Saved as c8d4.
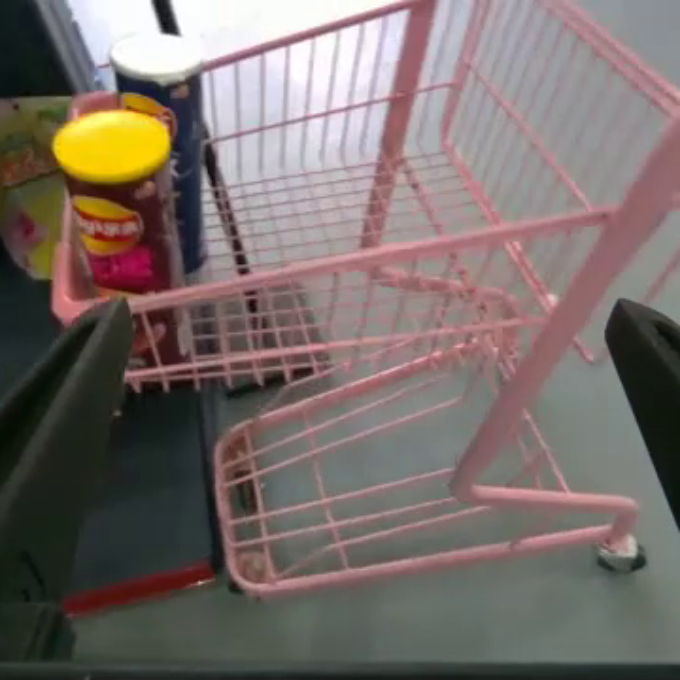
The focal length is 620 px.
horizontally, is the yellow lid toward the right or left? left
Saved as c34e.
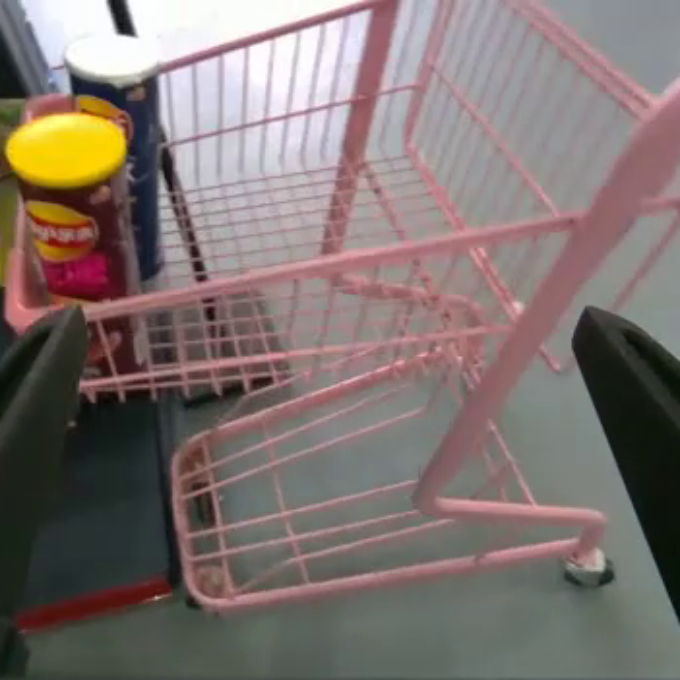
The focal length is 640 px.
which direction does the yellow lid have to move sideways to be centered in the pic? right
